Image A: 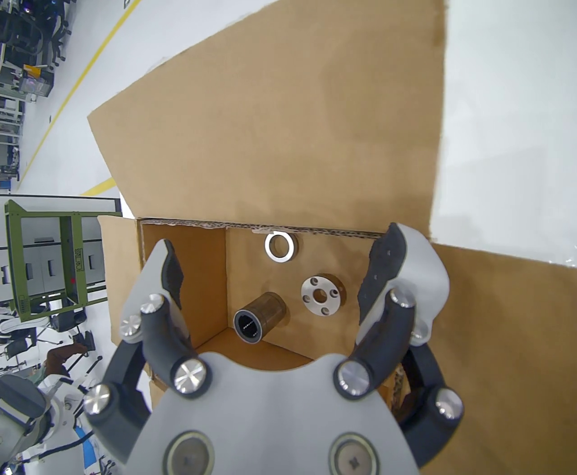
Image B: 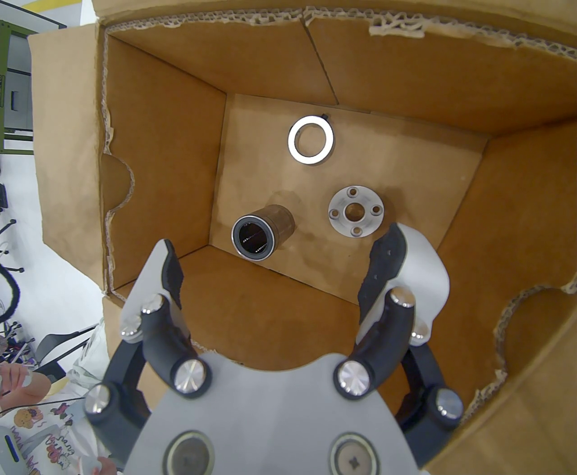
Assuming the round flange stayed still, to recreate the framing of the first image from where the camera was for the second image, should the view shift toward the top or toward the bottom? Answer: toward the top
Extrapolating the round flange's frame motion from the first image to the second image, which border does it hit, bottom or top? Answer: top
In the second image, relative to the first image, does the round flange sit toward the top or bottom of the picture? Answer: top
